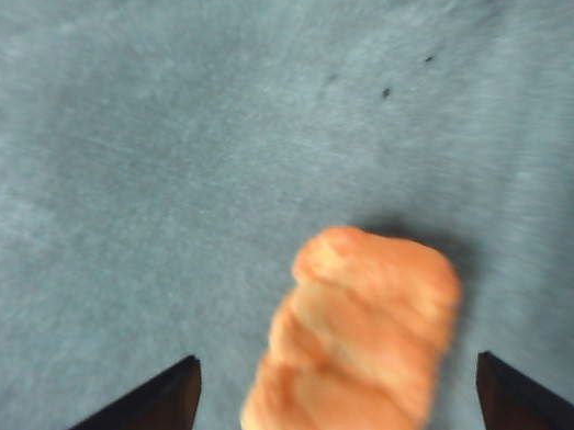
From the end effector fingertips to the bread it is 0.028 m.
